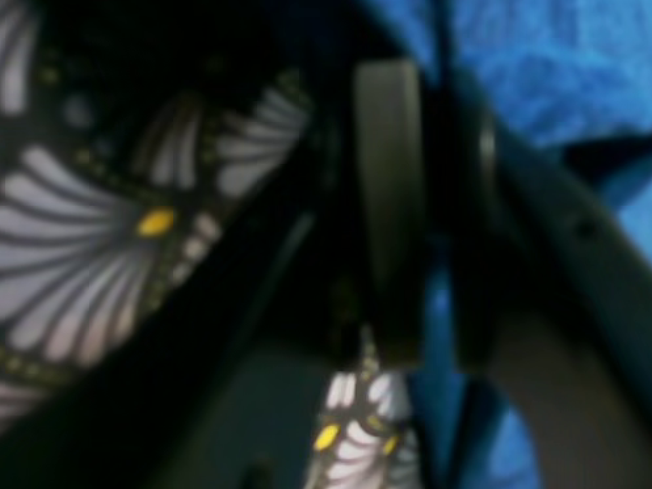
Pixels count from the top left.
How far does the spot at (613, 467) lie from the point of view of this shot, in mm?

65 mm

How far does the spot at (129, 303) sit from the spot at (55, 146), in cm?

2.7 cm

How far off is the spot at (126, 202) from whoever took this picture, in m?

0.115 m

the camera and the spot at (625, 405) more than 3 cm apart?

yes

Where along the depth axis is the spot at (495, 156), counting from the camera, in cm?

9.1 cm

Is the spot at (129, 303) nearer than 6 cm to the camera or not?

no

